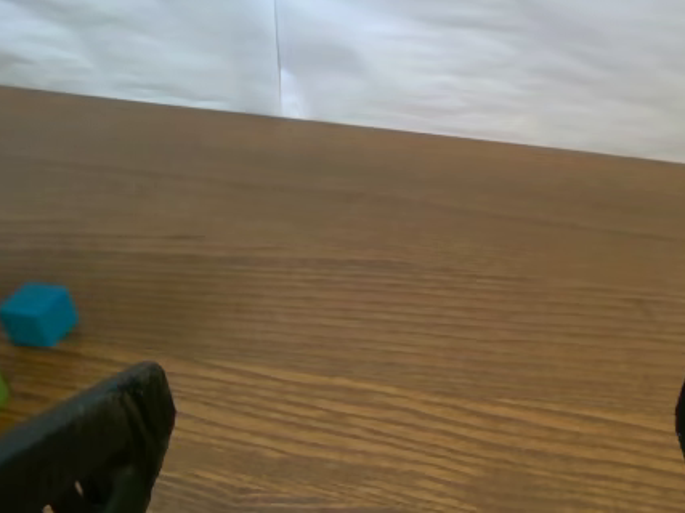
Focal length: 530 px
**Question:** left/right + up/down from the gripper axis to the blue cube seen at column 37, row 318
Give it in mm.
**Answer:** left by 229 millimetres / down by 117 millimetres

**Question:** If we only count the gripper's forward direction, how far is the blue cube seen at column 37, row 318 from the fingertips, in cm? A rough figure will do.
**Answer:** around 17 centimetres

